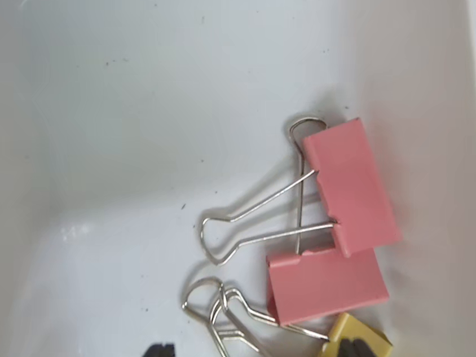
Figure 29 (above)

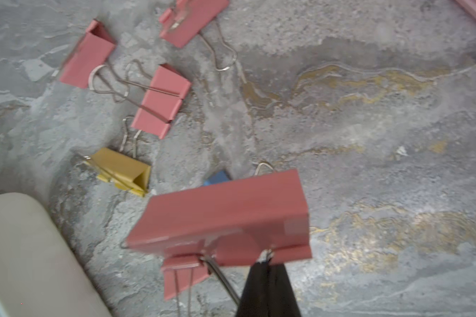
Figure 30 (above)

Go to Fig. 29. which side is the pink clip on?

Right

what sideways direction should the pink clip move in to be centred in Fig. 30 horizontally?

Right

